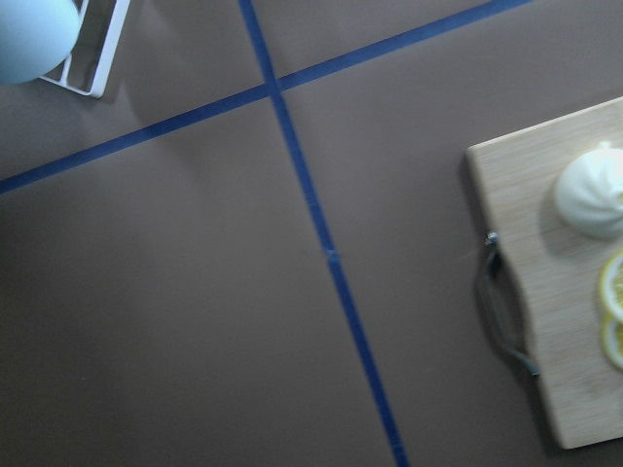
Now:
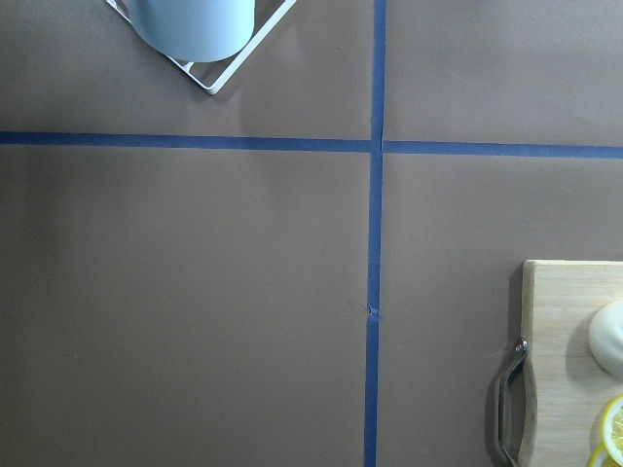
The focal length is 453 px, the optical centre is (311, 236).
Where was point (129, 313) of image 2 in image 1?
[107, 330]
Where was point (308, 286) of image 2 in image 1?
[257, 250]
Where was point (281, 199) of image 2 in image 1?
[202, 176]
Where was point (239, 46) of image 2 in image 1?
[70, 44]
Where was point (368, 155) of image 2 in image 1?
[268, 99]
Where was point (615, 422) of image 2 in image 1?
[616, 285]
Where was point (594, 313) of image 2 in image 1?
[555, 180]
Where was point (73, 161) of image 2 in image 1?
[5, 209]
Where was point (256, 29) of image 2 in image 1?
[115, 16]
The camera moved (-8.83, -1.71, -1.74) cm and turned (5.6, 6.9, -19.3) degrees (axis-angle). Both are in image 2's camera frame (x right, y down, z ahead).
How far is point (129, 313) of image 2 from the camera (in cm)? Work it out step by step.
In image 1: (107, 330)
Lens distortion: small
Corrected for the turn = (107, 330) rotated by (-5.6, -6.9, 19.3) degrees = (4, 295)
Disparity in x = 4 - 129 = -125 px
Pixels from centre = 4 - 311 = -307 px
Depth = (focal length * move right - pixels from centre * move ahead) / disparity = (453 * (-8.83) - (-307) * (-1.74)) / (-125) = (-3999.99 - 534.18) / (-125) = -4534.17 / (-125) = 36.3 cm
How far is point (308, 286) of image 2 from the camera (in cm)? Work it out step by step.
In image 1: (257, 250)
Lens distortion: small
Corrected for the turn = (257, 250) rotated by (-5.6, -6.9, 19.3) degrees = (192, 266)
Disparity in x = 192 - 308 = -116 px
Pixels from centre = 192 - 311 = -119 px
Depth = (focal length * move right - pixels from centre * move ahead) / disparity = (453 * (-8.83) - (-119) * (-1.74)) / (-116) = (-3999.99 - 207.06) / (-116) = -4207.05 / (-116) = 36.3 cm
